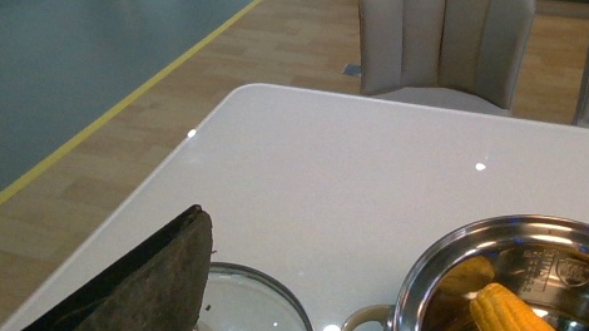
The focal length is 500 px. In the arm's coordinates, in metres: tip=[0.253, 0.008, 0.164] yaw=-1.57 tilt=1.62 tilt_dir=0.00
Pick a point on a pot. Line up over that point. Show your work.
Pot: pixel (560, 263)
Going straight down, the gripper lands: below the picture
Offset right in the picture ≈ 0.150 m
Offset up in the picture ≈ 0.216 m
Picture right, in the arm's axes = (cos(yaw), sin(yaw)) = (cos(-1.57), sin(-1.57)) = (0.001, -1.000)
Picture up, in the arm's axes = (-sin(yaw), cos(yaw)) = (1.000, 0.001)
Move = offset right × picture right + offset up × picture up = 0.150 × (0.001, -1.000) + 0.216 × (1.000, 0.001) = (0.216, -0.150) m
New position = tip + move = (0.253, 0.008) + (0.216, -0.150) = (0.469, -0.142) m
Distance to move = √(0.216² + (-0.150)²) = 0.263 m
Already lined up (within 0.02 m)? 0.263 ≥ 0.02, so no
